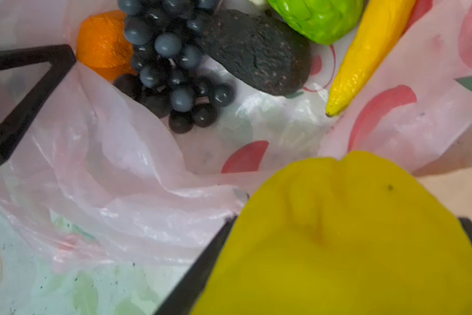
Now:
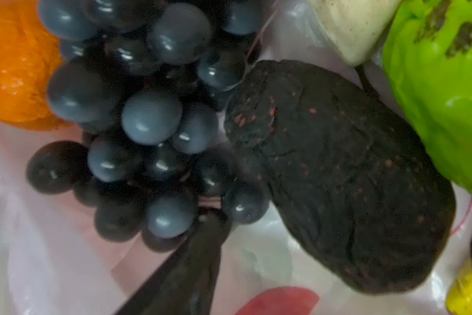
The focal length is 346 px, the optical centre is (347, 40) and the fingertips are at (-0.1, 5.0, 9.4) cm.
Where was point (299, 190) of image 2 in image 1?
[235, 46]
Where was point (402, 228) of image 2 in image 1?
[275, 49]
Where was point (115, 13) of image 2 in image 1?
out of view
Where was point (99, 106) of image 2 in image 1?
[144, 37]
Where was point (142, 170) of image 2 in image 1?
[166, 81]
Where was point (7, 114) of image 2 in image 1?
[100, 63]
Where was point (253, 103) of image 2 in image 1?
[211, 23]
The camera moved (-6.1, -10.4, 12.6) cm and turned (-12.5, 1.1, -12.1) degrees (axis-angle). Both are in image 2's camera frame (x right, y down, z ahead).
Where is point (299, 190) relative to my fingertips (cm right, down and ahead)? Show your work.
In image 1: (235, 46)
Lens distortion: small
Without the rotation = (235, 46) rotated by (12.5, -1.1, 12.1) degrees = (234, -56)
Disparity in y = -56 - 190 = -246 px
Pixels from centre = -56 - 40 = -96 px
Depth = (focal length * move down - pixels from centre * move ahead) / disparity = (346 * (-10.4) - (-96) * 12.6) / (-246) = (-3598.4 - (-1209.6)) / (-246) = -2388.8 / (-246) = 9.7 cm
Right of the camera ~ -1.3 cm
Down from the camera ~ 3.9 cm
From the fingertips = (right, down, depth) - fingertips = (-1.3, 3.9, 9.7) - (-0.1, 5.0, 9.4) = (-1.2, -1.1, 0.3) cm
Between the fingers? maybe
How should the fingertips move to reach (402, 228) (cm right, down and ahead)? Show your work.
In image 1: (275, 49)
Lens distortion: small
Without the rotation = (275, 49) rotated by (12.5, -1.1, 12.1) degrees = (274, -44)
Disparity in y = -44 - 228 = -272 px
Pixels from centre = -44 - 40 = -84 px
Depth = (focal length * move down - pixels from centre * move ahead) / disparity = (346 * (-10.4) - (-84) * 12.6) / (-272) = (-3598.4 - (-1058.4)) / (-272) = -2540 / (-272) = 9.3 cm
Right of the camera ~ 1.5 cm
Down from the camera ~ 4.7 cm
From the fingertips = (right, down, depth) - fingertips = (1.5, 4.7, 9.3) - (-0.1, 5.0, 9.4) = (1.6, -0.3, -0.1) cm
Between the fingers? yes
